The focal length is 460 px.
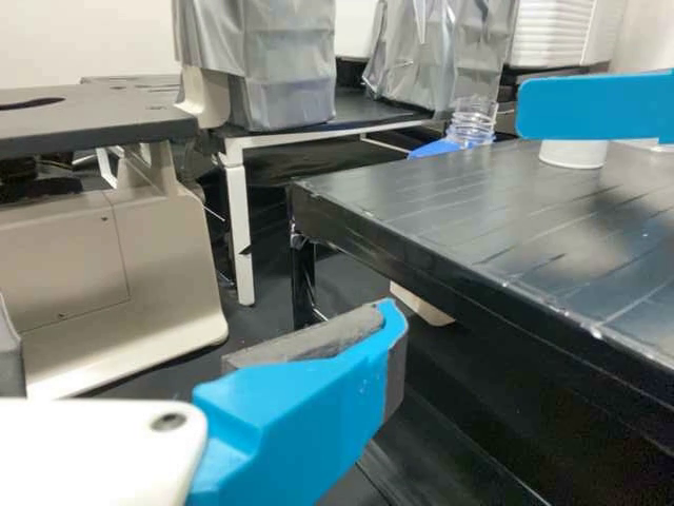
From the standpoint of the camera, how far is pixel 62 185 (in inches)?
12.80

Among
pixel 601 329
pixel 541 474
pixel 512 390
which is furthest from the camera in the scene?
pixel 512 390

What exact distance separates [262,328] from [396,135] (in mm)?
683

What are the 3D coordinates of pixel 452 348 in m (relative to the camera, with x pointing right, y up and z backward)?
(0.093, -0.077, -0.374)

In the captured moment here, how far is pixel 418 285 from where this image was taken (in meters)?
0.20

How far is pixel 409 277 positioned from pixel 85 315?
0.797 ft

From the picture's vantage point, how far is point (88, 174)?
2.559 ft

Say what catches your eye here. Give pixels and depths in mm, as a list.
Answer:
- white cap (575, 154): 293 mm

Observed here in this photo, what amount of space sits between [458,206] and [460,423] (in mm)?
155

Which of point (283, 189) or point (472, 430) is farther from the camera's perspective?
point (283, 189)

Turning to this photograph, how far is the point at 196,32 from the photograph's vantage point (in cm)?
32.5

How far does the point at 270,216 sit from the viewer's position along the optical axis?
620 mm

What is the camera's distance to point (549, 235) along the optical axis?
0.645 feet

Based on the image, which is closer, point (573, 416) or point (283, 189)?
point (573, 416)

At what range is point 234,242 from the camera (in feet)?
1.30

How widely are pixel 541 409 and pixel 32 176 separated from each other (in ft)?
1.25

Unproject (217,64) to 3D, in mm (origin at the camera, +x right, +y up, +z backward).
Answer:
(-86, 135, -332)

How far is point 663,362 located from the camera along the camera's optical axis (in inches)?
4.87
